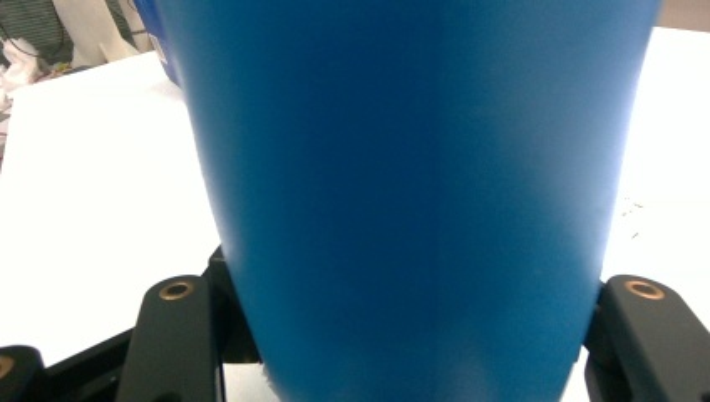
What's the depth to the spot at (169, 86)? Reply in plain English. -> The picture puts the spot at (169, 86) at a depth of 353mm.
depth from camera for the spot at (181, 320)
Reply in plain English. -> The depth of the spot at (181, 320) is 66mm.
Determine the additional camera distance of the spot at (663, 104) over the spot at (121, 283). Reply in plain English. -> The additional distance from the camera to the spot at (663, 104), beyond the spot at (121, 283), is 70mm.
